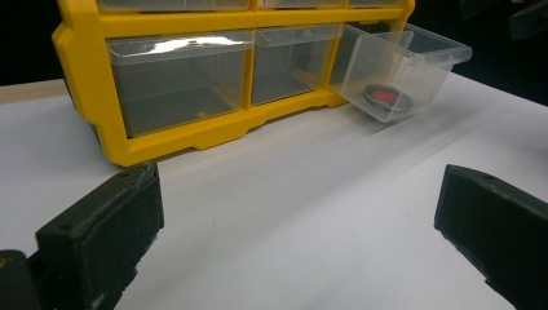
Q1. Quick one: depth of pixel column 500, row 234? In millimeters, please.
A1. Approx. 68 millimeters.

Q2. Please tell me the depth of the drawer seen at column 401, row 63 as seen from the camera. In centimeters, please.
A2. Approx. 28.5 centimeters.

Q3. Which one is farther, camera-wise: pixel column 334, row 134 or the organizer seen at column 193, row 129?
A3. Pixel column 334, row 134.

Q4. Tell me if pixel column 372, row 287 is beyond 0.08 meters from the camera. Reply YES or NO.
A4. YES.

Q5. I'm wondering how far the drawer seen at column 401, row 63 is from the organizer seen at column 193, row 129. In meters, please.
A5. Approx. 0.218 meters.

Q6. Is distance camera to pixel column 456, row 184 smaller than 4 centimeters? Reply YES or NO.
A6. NO.

